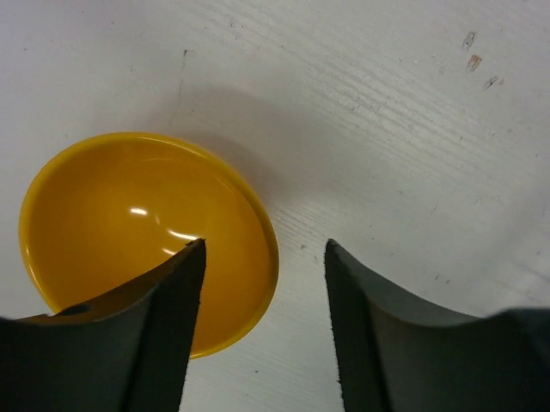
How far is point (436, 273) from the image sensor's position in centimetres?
20.6

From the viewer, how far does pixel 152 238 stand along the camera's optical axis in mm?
192

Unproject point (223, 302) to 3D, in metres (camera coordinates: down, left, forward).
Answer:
(0.049, 0.029, 0.174)

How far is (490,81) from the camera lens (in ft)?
0.546

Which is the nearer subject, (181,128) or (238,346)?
(181,128)

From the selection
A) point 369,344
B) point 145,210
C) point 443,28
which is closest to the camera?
point 369,344

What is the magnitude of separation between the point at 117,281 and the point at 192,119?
9.4cm

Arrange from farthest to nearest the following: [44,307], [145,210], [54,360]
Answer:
[44,307]
[145,210]
[54,360]

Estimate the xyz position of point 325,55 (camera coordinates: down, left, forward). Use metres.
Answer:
(-0.076, -0.022, 0.165)

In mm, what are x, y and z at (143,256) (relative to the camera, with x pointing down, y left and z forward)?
(27, 78, 190)

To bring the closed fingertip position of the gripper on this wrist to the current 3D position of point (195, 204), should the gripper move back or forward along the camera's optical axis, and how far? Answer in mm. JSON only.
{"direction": "forward", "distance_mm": 40}

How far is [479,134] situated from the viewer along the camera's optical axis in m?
0.175

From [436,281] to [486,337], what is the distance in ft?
0.602

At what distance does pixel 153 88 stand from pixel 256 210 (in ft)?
0.302

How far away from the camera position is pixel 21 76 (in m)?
0.173

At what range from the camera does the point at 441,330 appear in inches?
1.82

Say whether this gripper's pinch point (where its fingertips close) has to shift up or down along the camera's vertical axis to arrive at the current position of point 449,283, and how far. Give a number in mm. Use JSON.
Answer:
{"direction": "down", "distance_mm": 23}

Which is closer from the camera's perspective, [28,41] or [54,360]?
[54,360]

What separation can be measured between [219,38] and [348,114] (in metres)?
0.075

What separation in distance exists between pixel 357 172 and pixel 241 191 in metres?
0.079

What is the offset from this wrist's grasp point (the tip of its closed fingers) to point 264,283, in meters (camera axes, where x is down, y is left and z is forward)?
(0.009, -0.001, 0.002)

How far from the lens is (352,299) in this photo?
98 millimetres

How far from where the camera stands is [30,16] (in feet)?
0.535

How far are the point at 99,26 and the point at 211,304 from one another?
15.1 cm

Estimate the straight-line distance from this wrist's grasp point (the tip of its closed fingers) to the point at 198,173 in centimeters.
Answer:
6.4

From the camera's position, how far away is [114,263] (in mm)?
177
